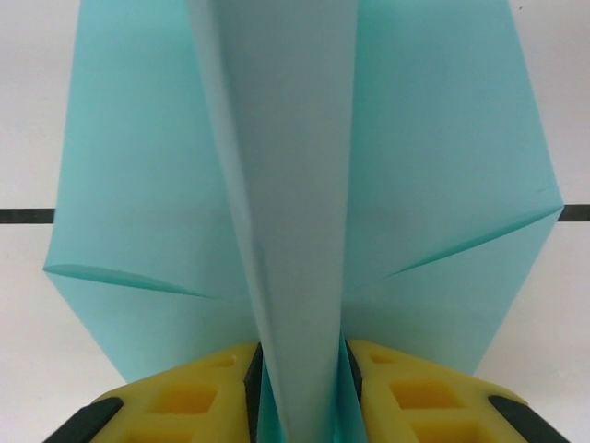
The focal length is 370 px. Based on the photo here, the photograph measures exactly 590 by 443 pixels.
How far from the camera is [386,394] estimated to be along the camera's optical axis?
64mm

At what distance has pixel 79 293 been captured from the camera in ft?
0.316

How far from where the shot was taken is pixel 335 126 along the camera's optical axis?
0.266 feet

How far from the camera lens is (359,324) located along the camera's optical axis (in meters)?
0.091

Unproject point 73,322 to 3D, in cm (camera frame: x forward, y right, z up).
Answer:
(9.9, -6.1, -2.7)

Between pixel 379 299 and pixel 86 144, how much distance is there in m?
0.082

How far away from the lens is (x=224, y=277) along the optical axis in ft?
0.300

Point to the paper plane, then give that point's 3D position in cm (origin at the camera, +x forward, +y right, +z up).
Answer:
(295,185), at (8.1, 0.0, 0.9)

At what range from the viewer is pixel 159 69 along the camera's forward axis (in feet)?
0.277

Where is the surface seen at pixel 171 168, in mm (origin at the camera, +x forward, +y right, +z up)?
(88, -30, 14)

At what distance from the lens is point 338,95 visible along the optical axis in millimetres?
80

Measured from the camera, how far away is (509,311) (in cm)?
9.0

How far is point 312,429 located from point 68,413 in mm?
72

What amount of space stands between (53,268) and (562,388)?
13.6cm

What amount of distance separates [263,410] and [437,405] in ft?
0.126

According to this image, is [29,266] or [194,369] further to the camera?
[29,266]
